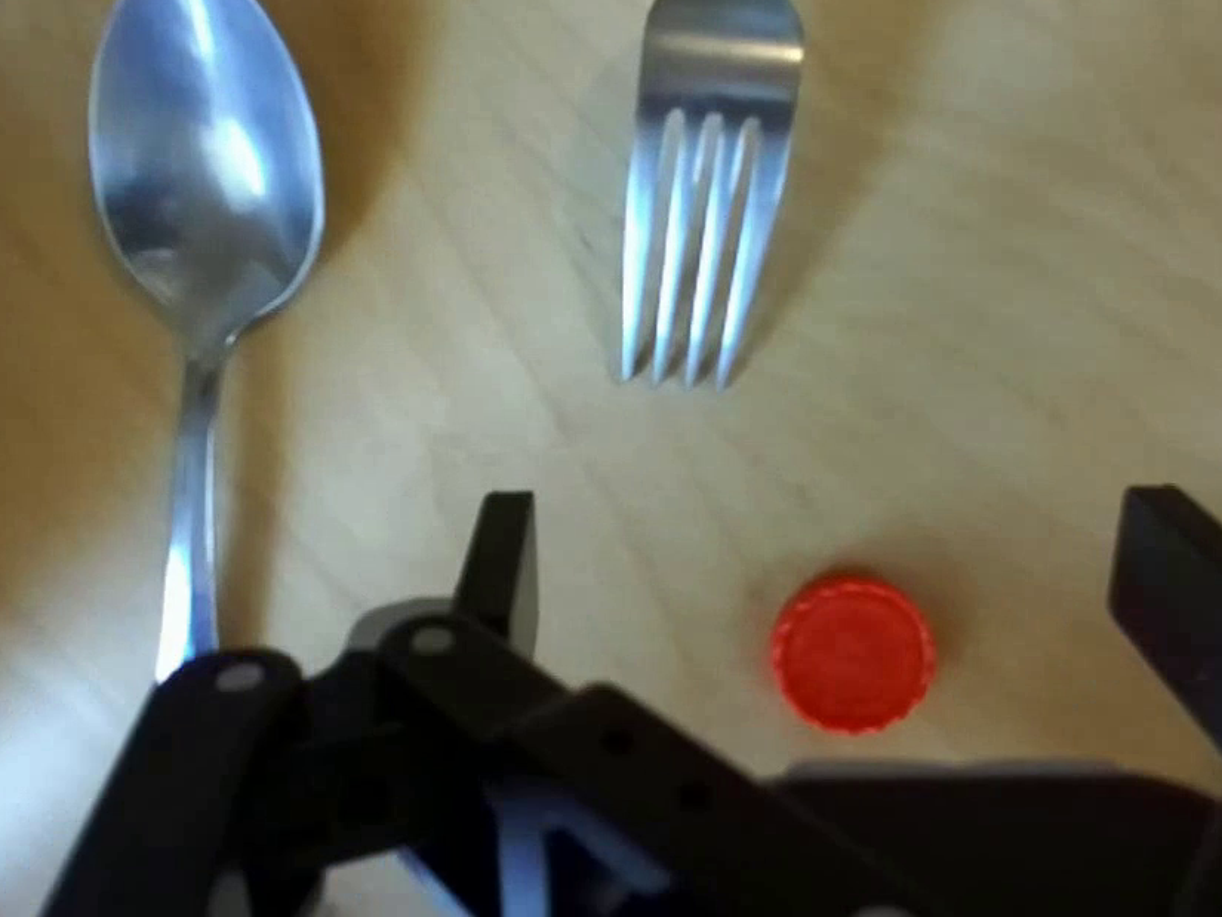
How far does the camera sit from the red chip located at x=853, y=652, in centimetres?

21.6 cm

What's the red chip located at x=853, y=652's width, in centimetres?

3.4 cm

